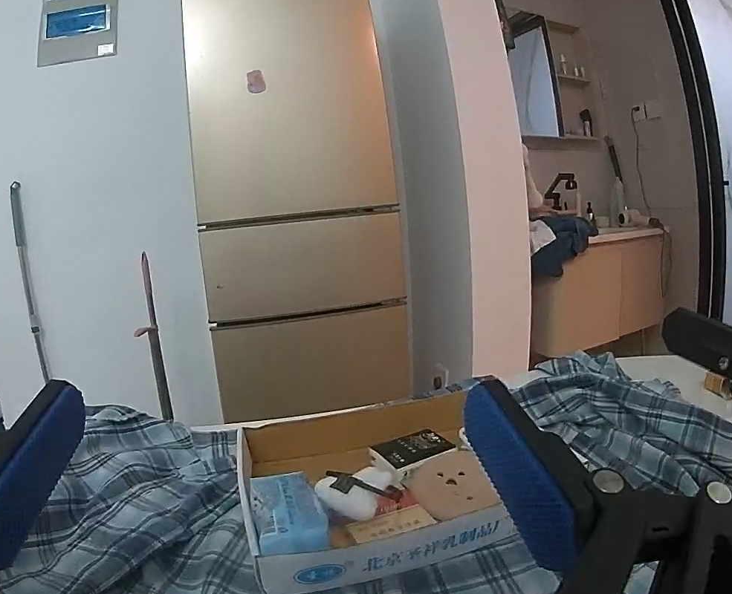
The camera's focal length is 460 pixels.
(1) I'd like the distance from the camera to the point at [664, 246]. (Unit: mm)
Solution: roughly 1657mm
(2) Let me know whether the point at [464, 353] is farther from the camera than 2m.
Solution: no
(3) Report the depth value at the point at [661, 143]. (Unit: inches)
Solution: roughly 67.8in
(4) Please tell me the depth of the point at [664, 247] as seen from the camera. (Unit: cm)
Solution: roughly 165.8cm
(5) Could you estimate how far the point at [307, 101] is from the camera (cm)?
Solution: roughly 107.6cm
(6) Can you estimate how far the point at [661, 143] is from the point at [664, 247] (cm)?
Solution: roughly 49.6cm
